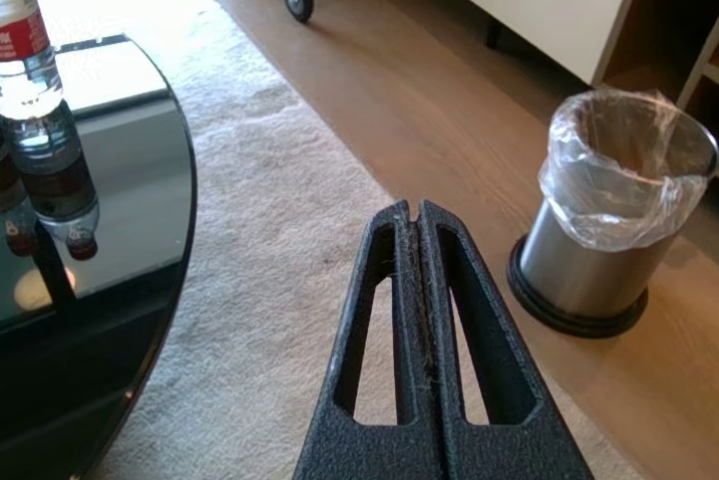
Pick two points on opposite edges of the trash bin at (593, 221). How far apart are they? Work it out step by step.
Actual size ~ 37.2 cm
Opposite edges: (542, 322), (659, 94)
Size in the image = sqrt((659 - 542)**2 + (322 - 94)**2) = 256 px
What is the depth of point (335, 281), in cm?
105.9
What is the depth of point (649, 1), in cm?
119.1
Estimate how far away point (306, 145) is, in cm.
129.5
